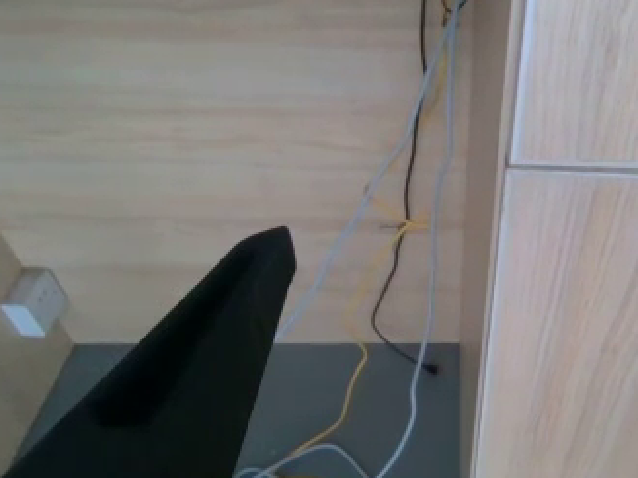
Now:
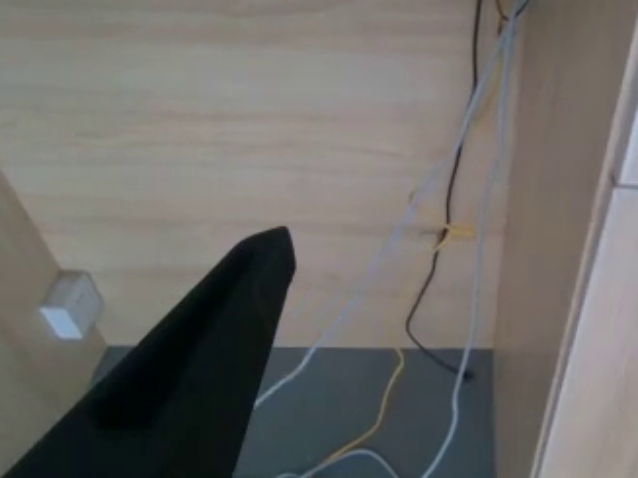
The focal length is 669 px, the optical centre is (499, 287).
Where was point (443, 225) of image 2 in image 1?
[402, 219]
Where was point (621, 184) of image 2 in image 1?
[512, 164]
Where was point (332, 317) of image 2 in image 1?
[298, 312]
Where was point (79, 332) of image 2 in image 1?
[41, 329]
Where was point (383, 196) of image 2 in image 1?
[341, 190]
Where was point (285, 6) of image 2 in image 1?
[232, 1]
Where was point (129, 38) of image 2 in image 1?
[78, 33]
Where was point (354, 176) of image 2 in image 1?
[311, 171]
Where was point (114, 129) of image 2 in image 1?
[68, 126]
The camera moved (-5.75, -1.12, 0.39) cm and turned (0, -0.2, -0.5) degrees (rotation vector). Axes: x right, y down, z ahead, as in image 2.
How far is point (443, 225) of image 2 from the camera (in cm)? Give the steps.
In image 1: (402, 219)
Lens distortion: small
Corrected for the turn = (402, 219) rotated by (0, 0.2, 0.5) degrees = (405, 218)
Shift in x = 405 − 443 = -38 px
Pixels from centre = 405 − 499 = -94 px
Depth = (focal length × move right − pixels from centre × move ahead) ÷ shift = (669 × (-5.75) − (-94) × 0.39) ÷ (-38) = (-3846.75 − (-36.66)) ÷ (-38) = -3810.09 ÷ (-38) = 100.3 cm
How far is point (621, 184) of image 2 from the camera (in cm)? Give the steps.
In image 1: (512, 164)
Lens distortion: small
Corrected for the turn = (512, 164) rotated by (0, 0.2, 0.5) degrees = (515, 164)
Shift in x = 515 − 621 = -106 px
Pixels from centre = 515 − 499 = 16 px
Depth = (focal length × move right − pixels from centre × move ahead) ÷ shift = (669 × (-5.75) − 16 × 0.39) ÷ (-106) = (-3846.75 − 6.24) ÷ (-106) = -3852.99 ÷ (-106) = 36.3 cm
